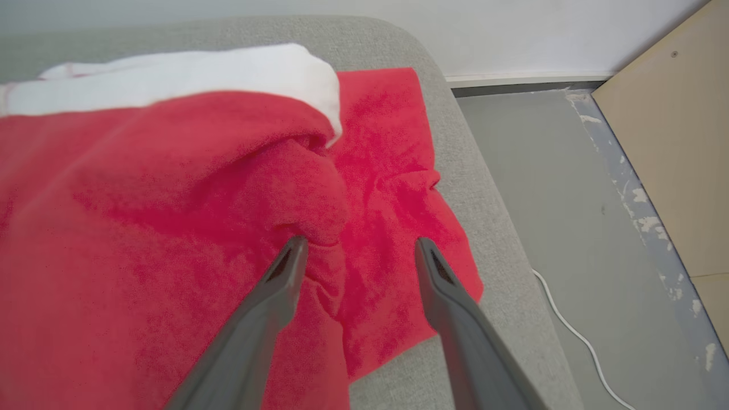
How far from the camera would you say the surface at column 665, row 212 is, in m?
The surface at column 665, row 212 sits about 0.684 m away.
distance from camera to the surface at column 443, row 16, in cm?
Close to 41.8 cm.
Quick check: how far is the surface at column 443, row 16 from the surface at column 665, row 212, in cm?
They're about 77.1 cm apart.
